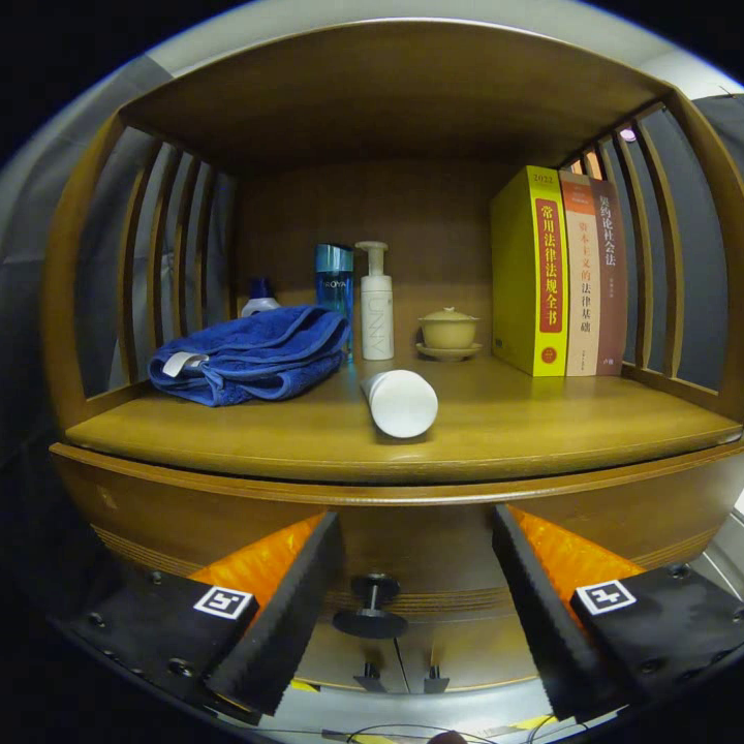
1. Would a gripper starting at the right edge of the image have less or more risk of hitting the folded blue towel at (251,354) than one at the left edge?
Less.
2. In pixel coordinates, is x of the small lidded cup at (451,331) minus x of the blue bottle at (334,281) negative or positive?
Positive.
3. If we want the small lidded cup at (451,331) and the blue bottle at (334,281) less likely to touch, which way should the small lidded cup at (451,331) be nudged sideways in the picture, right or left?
Right.
